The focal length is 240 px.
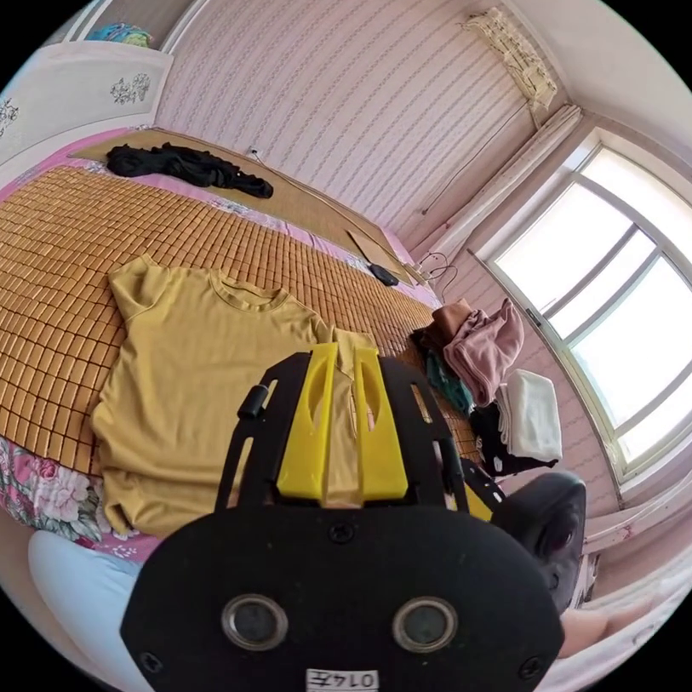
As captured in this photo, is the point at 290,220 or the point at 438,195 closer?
the point at 290,220

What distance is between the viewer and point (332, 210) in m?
1.432

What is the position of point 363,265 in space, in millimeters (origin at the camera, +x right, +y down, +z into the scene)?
(82, -373, 1081)

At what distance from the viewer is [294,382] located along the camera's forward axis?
0.096m

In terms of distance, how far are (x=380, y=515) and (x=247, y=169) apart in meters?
1.615

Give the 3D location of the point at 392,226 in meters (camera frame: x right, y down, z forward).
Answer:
(0.426, -1.094, 2.017)

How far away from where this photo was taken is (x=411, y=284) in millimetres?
1332

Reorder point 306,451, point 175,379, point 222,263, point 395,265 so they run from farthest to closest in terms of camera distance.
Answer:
point 395,265, point 222,263, point 175,379, point 306,451

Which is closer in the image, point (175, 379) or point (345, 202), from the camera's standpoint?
point (175, 379)

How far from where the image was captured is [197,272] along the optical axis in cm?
46.2

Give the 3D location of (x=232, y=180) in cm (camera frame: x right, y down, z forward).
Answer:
(-50.1, -71.7, 83.3)

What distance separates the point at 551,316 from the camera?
140.3 centimetres

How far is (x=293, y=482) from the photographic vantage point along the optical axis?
6.2 centimetres

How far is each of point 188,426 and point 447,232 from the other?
2.251 m

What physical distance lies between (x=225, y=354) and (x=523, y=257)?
7.583ft

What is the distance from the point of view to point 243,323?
0.467 meters

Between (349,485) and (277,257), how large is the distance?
0.641 m

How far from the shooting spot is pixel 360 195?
1739 millimetres

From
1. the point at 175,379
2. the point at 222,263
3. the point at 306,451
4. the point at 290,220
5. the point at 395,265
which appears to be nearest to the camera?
the point at 306,451

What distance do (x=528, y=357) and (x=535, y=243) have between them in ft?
3.540

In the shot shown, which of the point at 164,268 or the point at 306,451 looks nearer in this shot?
the point at 306,451

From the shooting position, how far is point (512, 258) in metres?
1.743

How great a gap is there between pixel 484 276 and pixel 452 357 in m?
1.527
